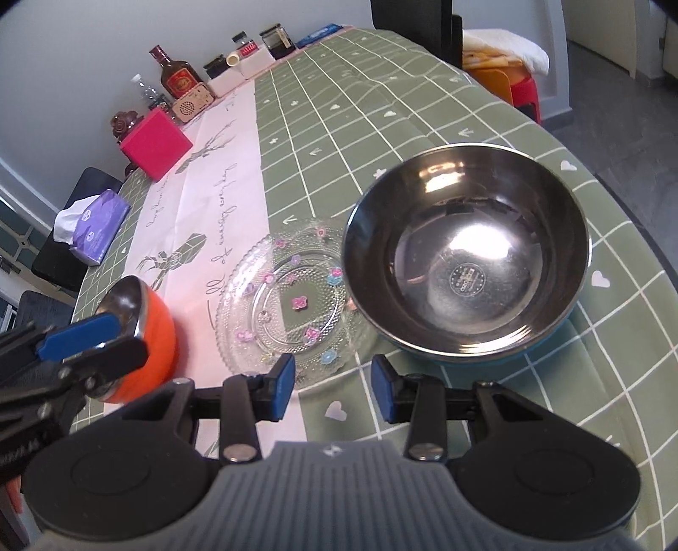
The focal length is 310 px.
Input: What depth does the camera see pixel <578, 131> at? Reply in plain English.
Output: Around 1.008 m.
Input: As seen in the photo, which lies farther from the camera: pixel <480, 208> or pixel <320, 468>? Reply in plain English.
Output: It's pixel <480, 208>.
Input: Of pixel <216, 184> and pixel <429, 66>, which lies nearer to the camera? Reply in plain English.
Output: Pixel <429, 66>, I think.
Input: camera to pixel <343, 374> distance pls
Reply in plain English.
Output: Somewhere near 0.206 m.
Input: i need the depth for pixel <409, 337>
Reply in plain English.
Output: Estimated at 0.129 m.
